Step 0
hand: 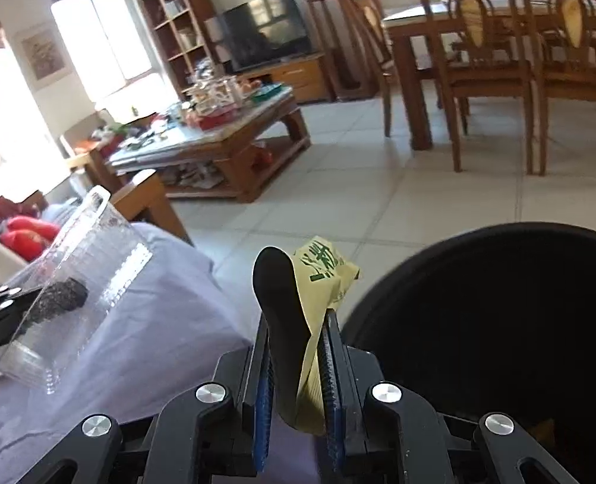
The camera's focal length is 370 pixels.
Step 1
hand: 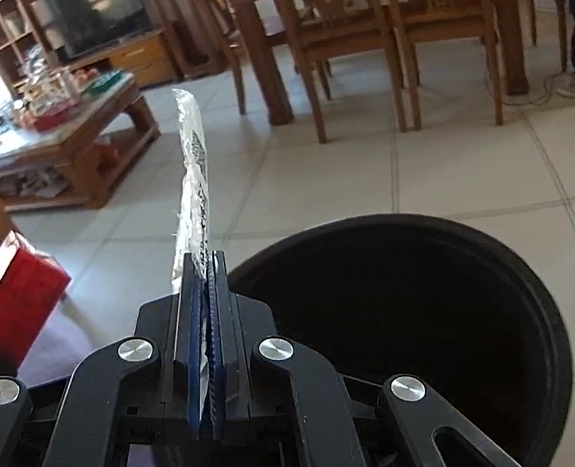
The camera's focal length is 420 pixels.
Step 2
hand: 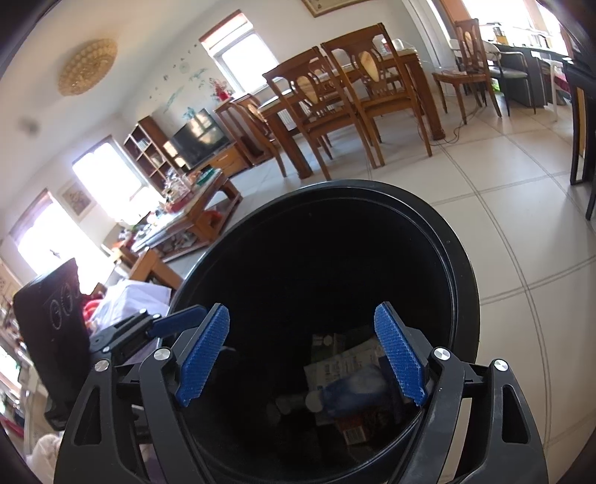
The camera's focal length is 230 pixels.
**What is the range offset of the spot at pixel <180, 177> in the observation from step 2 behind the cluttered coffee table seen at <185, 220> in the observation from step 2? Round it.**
The spot at pixel <180, 177> in the observation from step 2 sits 0.3 m further back.

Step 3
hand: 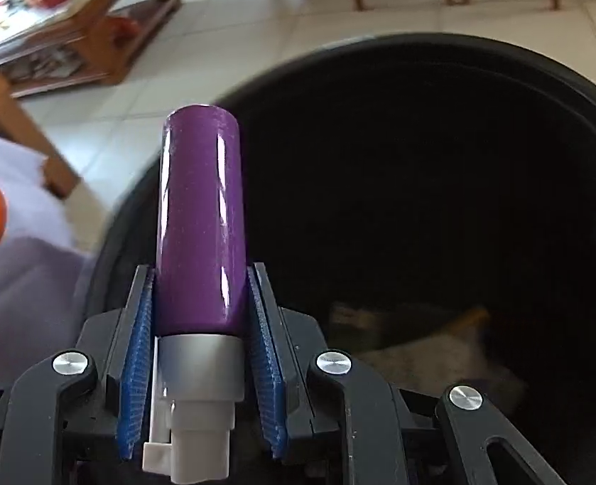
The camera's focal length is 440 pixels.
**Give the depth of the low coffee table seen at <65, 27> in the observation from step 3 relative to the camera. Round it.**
The camera is 1.6 m from the low coffee table seen at <65, 27> in the observation from step 3.

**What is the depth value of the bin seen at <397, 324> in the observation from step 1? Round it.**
Roughly 0.4 m.

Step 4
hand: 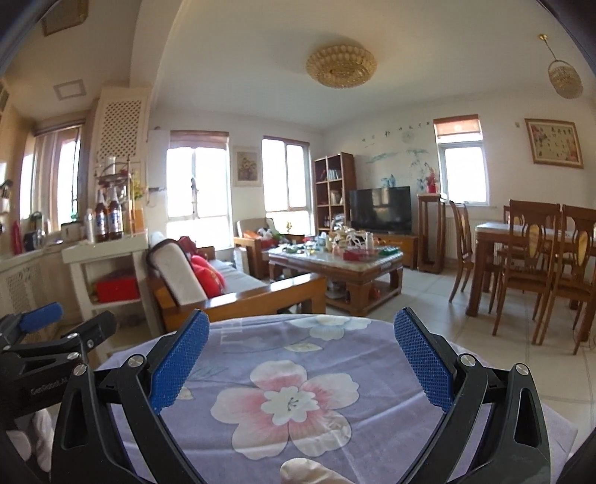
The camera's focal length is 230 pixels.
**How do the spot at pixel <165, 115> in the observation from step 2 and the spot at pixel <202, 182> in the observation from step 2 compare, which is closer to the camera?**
The spot at pixel <202, 182> in the observation from step 2 is closer.

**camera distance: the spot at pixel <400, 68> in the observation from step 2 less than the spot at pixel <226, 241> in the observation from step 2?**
nope

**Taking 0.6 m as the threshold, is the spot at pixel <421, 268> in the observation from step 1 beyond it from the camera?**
nope

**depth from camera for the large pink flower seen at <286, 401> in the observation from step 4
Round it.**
Maybe 0.2 m.

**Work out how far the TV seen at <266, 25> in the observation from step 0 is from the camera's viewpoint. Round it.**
It's roughly 3.4 m from the lens.

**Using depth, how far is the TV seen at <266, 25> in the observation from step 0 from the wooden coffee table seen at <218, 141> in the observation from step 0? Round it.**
2.2 m or so.

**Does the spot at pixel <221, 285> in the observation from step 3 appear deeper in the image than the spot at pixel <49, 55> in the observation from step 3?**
nope

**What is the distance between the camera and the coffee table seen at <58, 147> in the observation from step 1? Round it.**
About 1.8 m.

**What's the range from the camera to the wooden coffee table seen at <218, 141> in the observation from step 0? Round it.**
The depth is 2.0 m.

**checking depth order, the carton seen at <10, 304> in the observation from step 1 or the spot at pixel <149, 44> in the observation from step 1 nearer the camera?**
The carton seen at <10, 304> in the observation from step 1 is nearer.

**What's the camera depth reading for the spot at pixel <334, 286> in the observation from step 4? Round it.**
2.3 m, roughly.

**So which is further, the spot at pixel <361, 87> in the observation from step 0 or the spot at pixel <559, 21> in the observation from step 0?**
That's the spot at pixel <361, 87> in the observation from step 0.

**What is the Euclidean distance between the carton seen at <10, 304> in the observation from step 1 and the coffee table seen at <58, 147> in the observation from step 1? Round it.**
Looks like 1.9 m.

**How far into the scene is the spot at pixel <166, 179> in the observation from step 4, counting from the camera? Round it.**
2.6 m.

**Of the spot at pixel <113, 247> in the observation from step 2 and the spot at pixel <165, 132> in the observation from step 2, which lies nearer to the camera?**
It's the spot at pixel <113, 247> in the observation from step 2.

